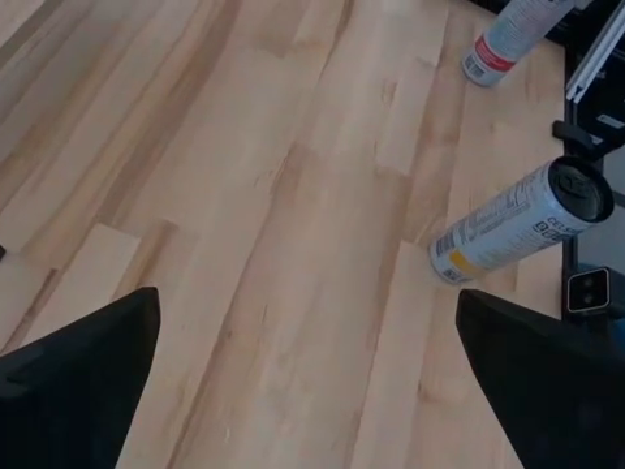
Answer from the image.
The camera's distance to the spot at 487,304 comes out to 0.098 m.
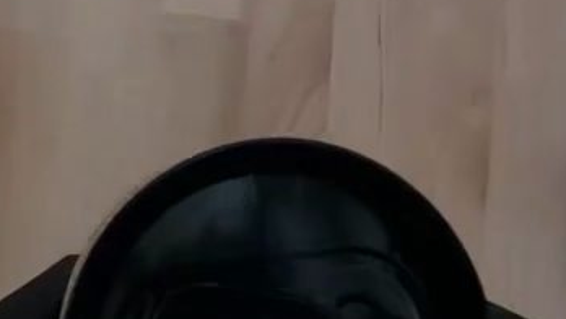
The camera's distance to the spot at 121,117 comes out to 0.268 m.
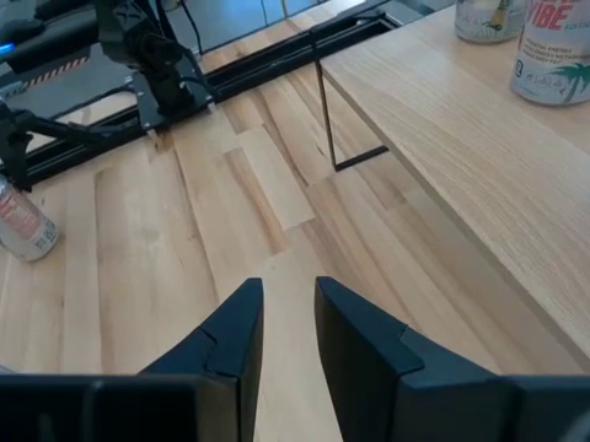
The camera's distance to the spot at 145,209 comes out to 0.534 m.
